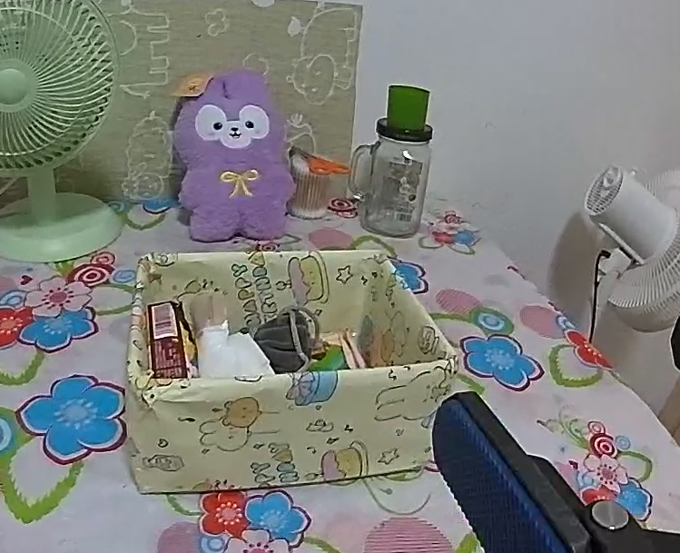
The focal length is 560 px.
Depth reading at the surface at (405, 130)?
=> 26.3 in
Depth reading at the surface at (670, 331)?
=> 50.7 in
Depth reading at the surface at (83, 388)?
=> 15.7 in
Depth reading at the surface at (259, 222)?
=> 26.0 in
